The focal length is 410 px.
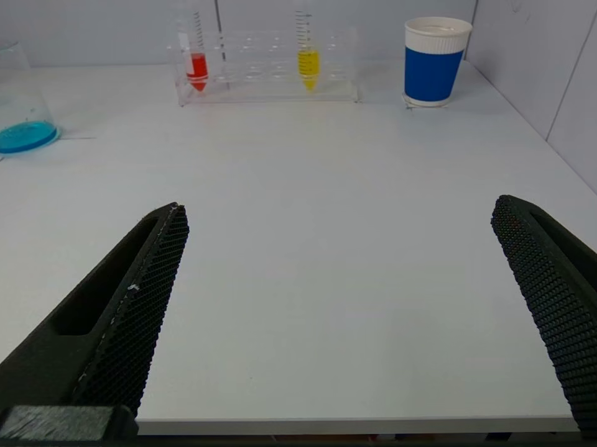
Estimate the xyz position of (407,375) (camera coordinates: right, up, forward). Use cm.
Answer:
(6.2, -8.6, 22.7)

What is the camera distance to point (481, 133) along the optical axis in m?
0.45

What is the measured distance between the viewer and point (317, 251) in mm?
311

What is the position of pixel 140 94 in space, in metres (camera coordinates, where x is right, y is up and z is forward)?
(-0.224, 0.184, 0.580)

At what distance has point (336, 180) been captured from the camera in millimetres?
387

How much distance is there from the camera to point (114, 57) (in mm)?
680

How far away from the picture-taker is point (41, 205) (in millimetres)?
373

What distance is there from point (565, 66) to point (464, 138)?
11.4 centimetres

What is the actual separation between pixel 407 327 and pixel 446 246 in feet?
0.28

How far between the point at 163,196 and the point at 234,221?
82 mm

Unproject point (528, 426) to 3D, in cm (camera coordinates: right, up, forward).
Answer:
(12.2, -10.8, 20.8)

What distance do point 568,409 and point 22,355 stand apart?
246 mm

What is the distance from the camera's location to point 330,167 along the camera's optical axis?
406 millimetres

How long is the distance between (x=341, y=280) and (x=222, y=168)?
0.19 m

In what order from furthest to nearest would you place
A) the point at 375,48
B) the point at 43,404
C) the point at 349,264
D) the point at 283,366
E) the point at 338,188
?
the point at 375,48 → the point at 338,188 → the point at 349,264 → the point at 283,366 → the point at 43,404

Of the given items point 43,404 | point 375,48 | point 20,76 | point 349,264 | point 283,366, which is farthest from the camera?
point 375,48

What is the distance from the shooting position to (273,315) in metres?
0.27

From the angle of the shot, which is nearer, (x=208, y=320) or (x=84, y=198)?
(x=208, y=320)

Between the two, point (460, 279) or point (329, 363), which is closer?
point (329, 363)

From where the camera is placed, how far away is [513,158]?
409 mm

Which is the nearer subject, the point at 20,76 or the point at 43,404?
the point at 43,404

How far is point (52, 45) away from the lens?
669mm

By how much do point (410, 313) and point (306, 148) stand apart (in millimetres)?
235
